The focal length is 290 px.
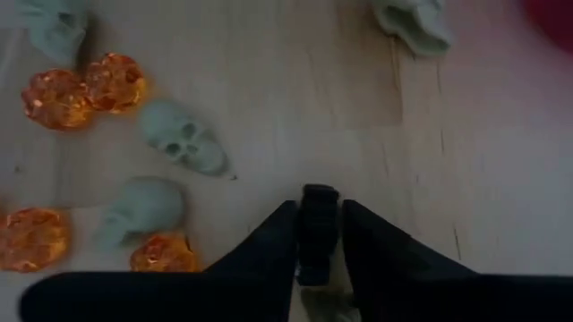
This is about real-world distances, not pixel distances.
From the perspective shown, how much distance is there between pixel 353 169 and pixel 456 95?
5.1cm

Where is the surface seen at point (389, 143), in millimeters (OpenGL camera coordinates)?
(39, 7, -114)

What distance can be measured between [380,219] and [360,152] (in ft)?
0.111

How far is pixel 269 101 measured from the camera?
0.384ft

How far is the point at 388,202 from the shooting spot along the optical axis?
112 mm

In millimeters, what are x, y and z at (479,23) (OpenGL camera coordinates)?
(78, 57, -119)

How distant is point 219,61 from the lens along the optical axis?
0.119m

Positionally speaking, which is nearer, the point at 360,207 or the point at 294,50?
the point at 360,207

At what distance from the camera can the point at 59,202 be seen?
11.5cm

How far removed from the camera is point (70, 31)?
11.1cm

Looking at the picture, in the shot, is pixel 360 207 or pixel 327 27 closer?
pixel 360 207

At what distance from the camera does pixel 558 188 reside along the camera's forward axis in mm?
111

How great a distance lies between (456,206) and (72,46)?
160 millimetres

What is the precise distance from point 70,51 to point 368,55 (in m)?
0.116

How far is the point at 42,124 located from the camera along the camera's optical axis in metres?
0.110

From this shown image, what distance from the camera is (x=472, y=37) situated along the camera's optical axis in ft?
0.387

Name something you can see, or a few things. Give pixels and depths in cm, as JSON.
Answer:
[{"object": "small black trinket", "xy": [317, 227], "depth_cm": 9.6}]
